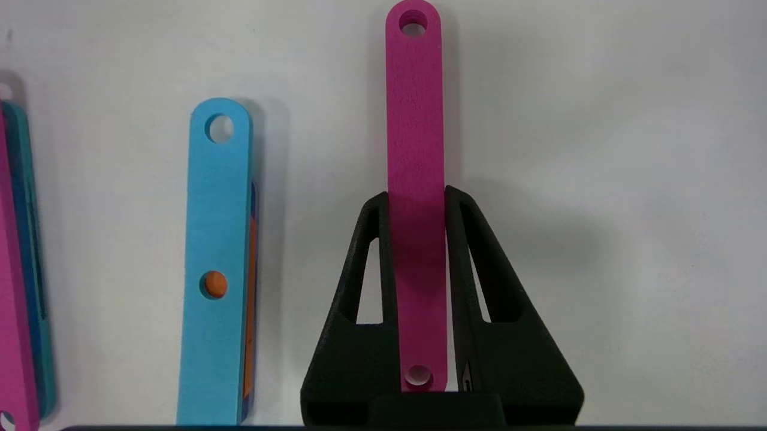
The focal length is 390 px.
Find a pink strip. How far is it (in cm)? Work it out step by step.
Position in the image: (416, 150)
Endpoints: (388, 196), (444, 195)
Size in the image = sqrt((444 - 388)^2 + (196 - 195)^2) = 56 px
Physical size: about 1.7 cm
Depth = focal length * physical size / size in the image = 390 * 1.7 / 56 = 11.8 cm
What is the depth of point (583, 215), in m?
0.126
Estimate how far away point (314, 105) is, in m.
0.133
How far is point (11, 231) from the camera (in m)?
0.131
